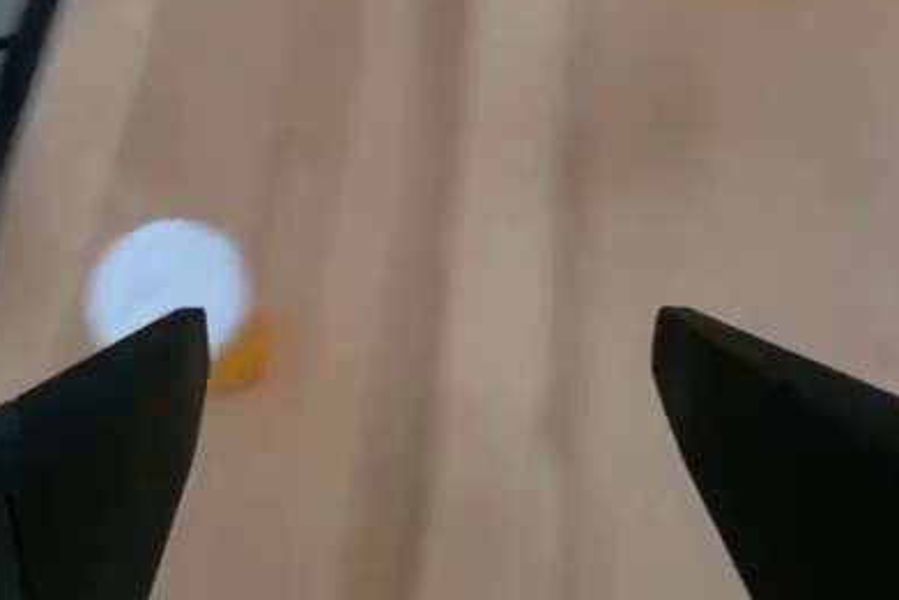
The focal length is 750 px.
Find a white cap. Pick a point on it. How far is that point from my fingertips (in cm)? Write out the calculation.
Where the fingertips would meet: at (430, 332), depth ≈ 10.9 cm
White cap: at (166, 270), depth ≈ 21.4 cm
Ahead = object depth − fingertip depth = 21.4 − 10.9 = 10.5 cm
Right of the fingertips ≈ -6.6 cm
Down from the fingertips ≈ 0.0 cm
Distance = √(ahead² + right² + down²) = √(10.5² + (-6.6)² + 0.0²) = 12.4 cm
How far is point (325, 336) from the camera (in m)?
0.271
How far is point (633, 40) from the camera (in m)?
0.308
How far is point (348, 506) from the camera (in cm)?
24.8
